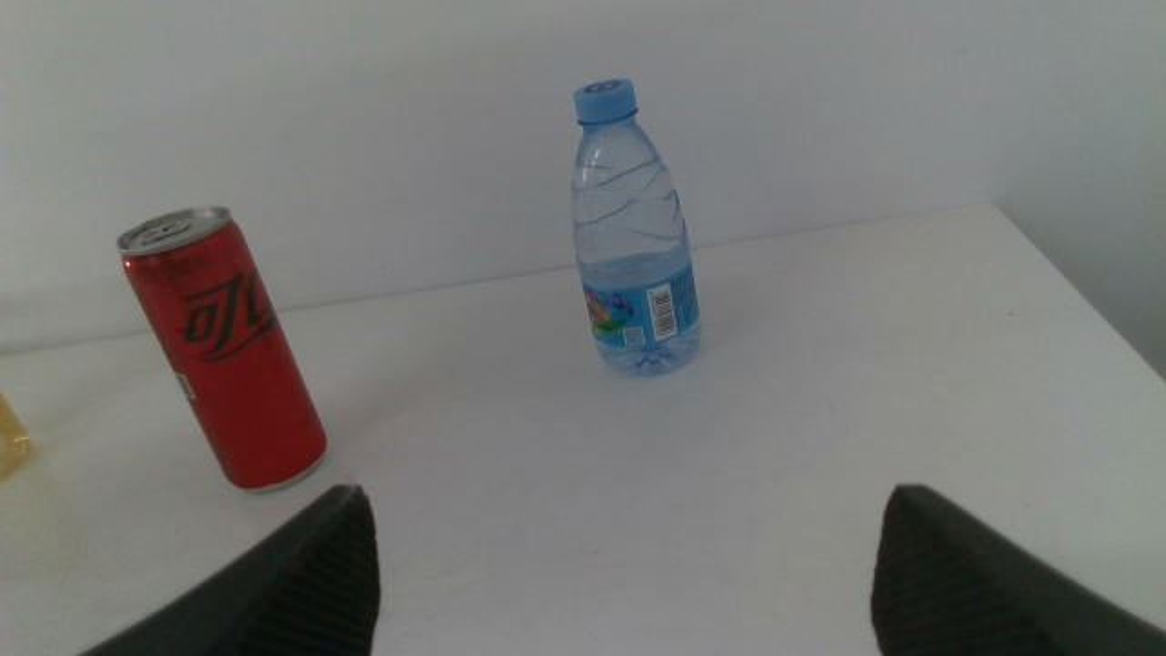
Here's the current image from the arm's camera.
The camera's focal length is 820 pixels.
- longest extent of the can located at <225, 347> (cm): 15.6
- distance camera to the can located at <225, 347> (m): 0.411
